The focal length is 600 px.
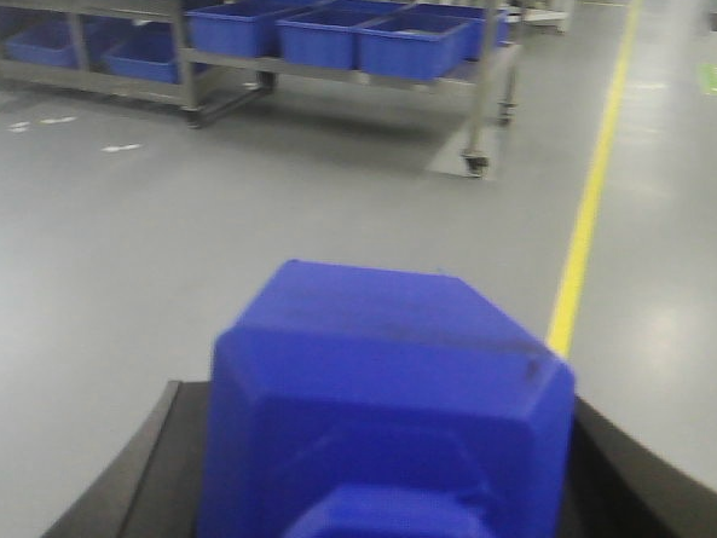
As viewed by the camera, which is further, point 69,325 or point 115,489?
point 69,325

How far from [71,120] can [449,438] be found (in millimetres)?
3342

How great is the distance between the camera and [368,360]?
0.247 ft

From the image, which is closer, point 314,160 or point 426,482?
point 426,482

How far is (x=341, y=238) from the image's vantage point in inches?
78.10

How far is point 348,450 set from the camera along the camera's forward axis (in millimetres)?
68

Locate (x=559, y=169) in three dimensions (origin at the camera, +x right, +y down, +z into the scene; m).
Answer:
(0.833, -0.413, 2.480)

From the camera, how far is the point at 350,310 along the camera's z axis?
0.092m

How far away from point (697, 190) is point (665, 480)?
2810 mm

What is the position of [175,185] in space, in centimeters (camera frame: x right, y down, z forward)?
(-67.6, -31.0, 221.6)

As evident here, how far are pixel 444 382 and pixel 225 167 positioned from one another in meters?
2.351

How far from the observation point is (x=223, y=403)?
0.247 feet

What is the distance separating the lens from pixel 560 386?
0.076 m

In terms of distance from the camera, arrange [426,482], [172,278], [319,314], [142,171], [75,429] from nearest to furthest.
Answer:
[426,482], [319,314], [75,429], [172,278], [142,171]

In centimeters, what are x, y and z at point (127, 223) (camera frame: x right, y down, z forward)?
(-75.7, -15.1, 196.7)

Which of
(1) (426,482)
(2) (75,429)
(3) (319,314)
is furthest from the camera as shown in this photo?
(2) (75,429)

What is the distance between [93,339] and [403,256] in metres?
0.982

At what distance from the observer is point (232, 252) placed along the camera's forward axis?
6.064 ft

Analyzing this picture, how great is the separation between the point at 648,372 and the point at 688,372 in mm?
119

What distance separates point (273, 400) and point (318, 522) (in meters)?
0.013

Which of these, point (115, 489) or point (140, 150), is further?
point (140, 150)

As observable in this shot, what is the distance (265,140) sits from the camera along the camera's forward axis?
2.654m

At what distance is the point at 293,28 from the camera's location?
9.222 feet
